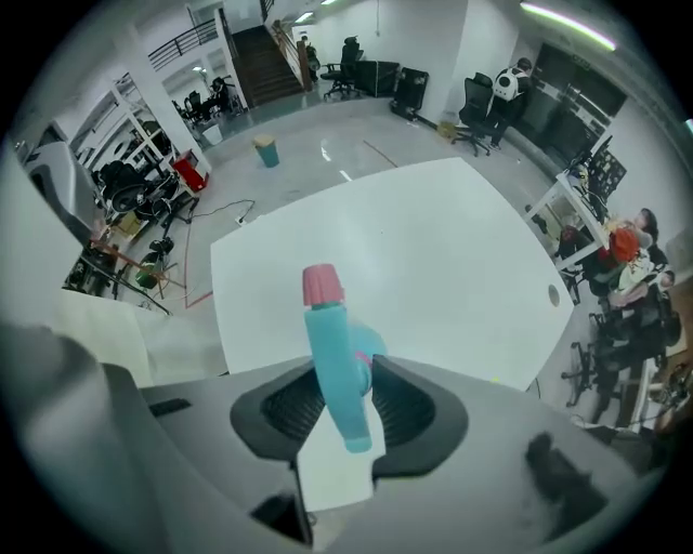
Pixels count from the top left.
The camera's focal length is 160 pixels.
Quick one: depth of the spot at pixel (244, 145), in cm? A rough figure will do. 189 centimetres, roughly.
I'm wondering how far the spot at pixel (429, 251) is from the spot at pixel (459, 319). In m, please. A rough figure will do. It's about 0.14 metres.
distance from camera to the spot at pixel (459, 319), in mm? 255 millimetres or so.
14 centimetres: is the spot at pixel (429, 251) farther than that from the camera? yes
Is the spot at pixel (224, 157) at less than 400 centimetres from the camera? yes
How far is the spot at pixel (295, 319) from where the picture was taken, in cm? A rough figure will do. Maybe 27 centimetres.
